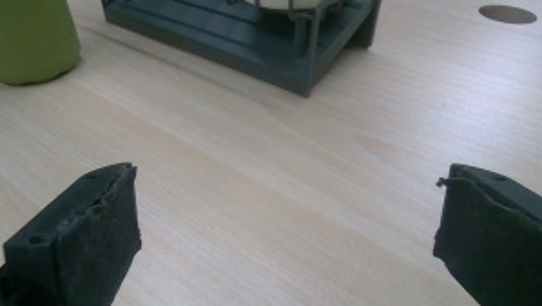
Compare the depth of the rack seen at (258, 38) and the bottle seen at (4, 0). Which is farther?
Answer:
the rack
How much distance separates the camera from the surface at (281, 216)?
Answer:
18.7 cm
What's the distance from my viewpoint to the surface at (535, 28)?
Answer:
36.2 cm
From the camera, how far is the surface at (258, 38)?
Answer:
29.3 cm
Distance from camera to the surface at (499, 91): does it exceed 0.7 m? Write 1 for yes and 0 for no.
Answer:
0
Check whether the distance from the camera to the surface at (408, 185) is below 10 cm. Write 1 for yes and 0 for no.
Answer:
0
